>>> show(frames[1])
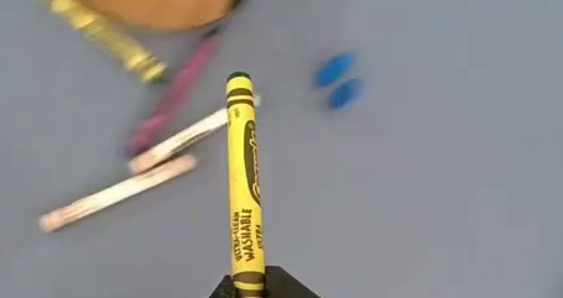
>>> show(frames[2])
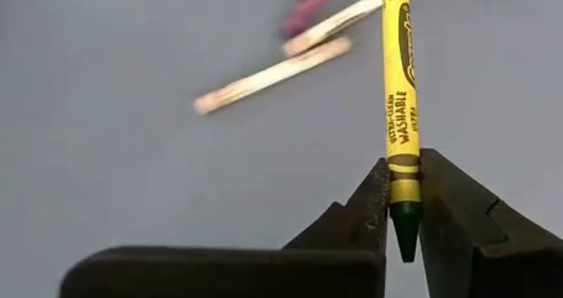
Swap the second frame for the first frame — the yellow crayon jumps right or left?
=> left
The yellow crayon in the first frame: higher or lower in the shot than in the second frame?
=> lower
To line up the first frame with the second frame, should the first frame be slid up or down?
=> up
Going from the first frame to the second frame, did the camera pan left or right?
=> left
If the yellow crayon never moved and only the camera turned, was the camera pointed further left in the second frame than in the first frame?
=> yes
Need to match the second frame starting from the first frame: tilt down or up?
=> down
